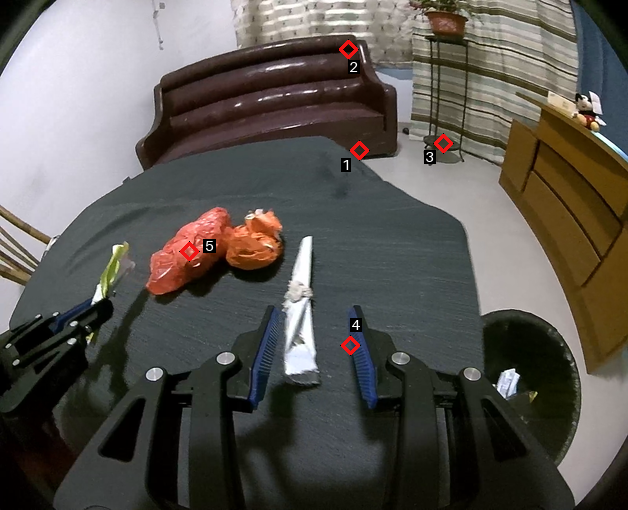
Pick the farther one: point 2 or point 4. I'd go with point 2.
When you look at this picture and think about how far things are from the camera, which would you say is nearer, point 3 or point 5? Point 5 is closer.
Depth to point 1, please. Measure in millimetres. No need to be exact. 1463 millimetres.
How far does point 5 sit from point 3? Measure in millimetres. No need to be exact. I get 1718 millimetres.
